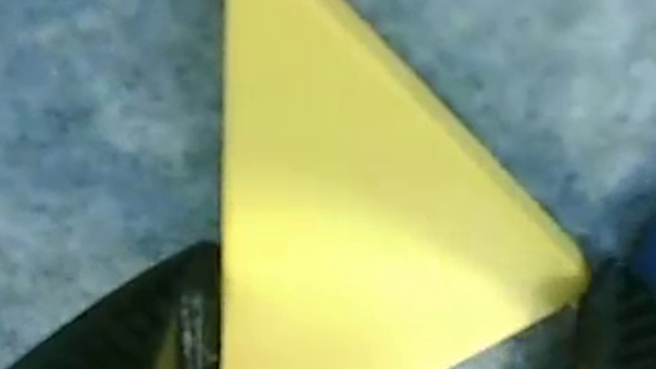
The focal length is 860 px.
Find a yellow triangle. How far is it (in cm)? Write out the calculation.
Location: (385, 252)
Edge pixels: (222, 193), (529, 198)
Apparent span = √((529 - 222)² + (198 - 193)²) = 307 px
Real span ≈ 3.8 cm
Depth = focal length · real span / apparent span = 860 · 3.8 / 307 = 10.6 cm
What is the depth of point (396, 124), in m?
0.10
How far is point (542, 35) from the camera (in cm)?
10.1
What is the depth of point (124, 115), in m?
0.11
